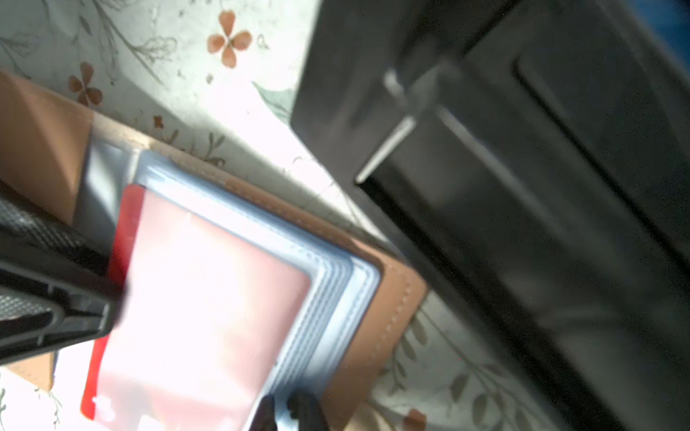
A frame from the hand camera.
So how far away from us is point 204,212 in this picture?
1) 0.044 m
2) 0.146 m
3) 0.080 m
3
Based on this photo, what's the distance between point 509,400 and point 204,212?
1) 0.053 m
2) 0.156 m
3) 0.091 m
3
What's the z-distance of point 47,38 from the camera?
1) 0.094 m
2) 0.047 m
1
